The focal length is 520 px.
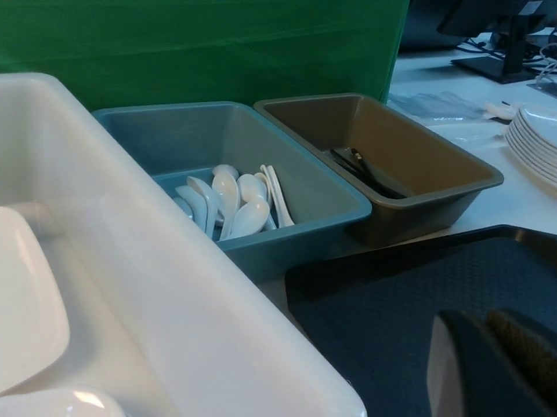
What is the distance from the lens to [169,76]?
2.147 ft

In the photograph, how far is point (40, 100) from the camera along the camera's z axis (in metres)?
0.539

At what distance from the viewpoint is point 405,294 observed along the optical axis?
590 mm

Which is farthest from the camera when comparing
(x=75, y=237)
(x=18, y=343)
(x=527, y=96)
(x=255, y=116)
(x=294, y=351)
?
(x=527, y=96)

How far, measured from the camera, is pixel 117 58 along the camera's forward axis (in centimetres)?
60.5

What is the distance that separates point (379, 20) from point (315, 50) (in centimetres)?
12.0

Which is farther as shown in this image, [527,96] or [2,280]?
[527,96]

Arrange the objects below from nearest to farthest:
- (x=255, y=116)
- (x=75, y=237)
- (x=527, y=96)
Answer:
(x=75, y=237)
(x=255, y=116)
(x=527, y=96)

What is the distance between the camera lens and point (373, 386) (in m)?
0.455

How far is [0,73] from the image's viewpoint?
1.748ft

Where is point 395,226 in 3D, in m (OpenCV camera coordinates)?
(0.139, 0.021, 0.620)

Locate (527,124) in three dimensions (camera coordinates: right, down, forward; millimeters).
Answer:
(446, -151, 951)

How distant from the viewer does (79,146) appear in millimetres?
485

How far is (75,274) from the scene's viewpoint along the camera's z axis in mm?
529

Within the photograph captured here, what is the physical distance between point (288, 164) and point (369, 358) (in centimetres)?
27.8

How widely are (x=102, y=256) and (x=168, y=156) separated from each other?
23.7 cm

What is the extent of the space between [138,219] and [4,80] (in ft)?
0.755

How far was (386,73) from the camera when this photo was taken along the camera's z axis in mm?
879

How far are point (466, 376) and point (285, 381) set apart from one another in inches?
9.01

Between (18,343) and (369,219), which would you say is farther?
(369,219)

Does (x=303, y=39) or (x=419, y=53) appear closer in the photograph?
(x=303, y=39)

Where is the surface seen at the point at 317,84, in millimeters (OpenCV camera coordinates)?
(60, -190, 803)

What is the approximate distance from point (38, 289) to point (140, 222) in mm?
158
